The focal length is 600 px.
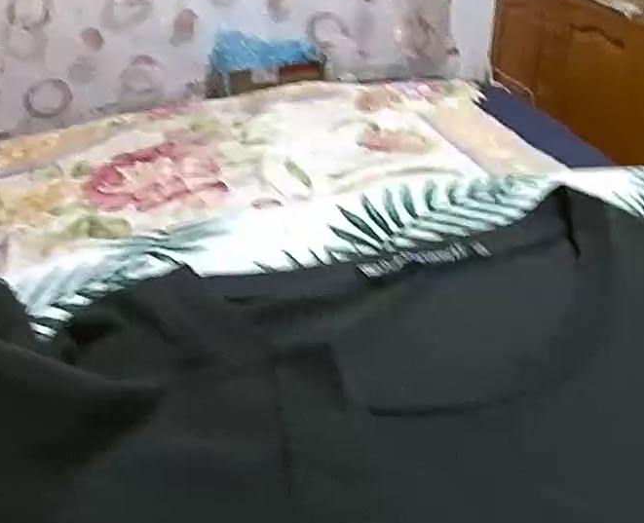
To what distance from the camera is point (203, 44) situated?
1769 mm

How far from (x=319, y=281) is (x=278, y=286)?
16 mm

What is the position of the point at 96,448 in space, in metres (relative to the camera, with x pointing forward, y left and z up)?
(0.158, 0.065, -0.049)

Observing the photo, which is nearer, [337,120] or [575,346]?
[575,346]

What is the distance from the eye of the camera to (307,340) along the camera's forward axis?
0.21 metres

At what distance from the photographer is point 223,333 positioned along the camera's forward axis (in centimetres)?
20.4

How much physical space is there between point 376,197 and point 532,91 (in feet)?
5.93

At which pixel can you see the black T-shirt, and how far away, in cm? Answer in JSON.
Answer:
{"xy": [418, 457], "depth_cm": 16.2}

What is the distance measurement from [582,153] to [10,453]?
3.709 ft

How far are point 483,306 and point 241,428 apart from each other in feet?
0.35

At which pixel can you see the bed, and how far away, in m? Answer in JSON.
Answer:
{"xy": [243, 163], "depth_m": 1.015}

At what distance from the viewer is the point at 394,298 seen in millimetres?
230

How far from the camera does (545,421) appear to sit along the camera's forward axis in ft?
0.57

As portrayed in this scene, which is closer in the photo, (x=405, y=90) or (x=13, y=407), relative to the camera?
(x=13, y=407)

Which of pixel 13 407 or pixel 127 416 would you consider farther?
pixel 127 416

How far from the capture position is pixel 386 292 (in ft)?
0.77

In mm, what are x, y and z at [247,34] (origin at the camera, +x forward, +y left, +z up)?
(1790, 241, 718)

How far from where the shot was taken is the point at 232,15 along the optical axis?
1750mm

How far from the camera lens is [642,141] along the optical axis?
1.46m
